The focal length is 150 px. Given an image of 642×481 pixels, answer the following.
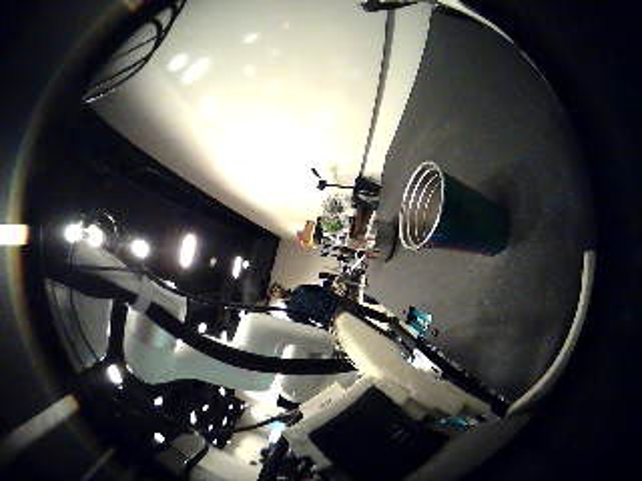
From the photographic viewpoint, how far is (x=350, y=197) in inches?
72.00

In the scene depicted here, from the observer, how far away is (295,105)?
719 millimetres

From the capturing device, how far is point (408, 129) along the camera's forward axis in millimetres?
502

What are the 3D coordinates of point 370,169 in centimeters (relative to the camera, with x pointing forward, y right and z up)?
(120.6, 45.0, 58.8)

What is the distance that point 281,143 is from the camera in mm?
1093

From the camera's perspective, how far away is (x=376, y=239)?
1.673 feet

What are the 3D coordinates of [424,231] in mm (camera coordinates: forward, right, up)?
(166, 133, 7)

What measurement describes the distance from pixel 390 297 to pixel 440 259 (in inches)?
10.33

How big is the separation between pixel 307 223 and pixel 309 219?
0.316ft

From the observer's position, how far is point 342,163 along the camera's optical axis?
1.218 m

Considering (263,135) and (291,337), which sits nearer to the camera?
(291,337)

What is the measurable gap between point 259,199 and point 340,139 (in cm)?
200.2

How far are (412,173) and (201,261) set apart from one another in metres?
4.528

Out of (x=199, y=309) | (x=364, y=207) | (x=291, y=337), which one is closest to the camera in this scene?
(x=291, y=337)

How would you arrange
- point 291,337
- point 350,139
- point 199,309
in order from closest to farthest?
point 291,337, point 350,139, point 199,309

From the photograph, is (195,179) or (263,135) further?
(195,179)

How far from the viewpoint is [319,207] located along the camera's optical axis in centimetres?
239.2

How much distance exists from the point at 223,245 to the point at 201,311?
6.769 ft

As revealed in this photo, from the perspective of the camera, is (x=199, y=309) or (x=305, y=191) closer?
(x=305, y=191)

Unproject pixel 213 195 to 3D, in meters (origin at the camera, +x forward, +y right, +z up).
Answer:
(2.754, -2.232, 0.884)

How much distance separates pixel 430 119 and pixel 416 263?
42.6cm

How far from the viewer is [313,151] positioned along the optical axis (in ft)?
3.714

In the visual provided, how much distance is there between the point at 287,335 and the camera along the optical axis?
28.9cm
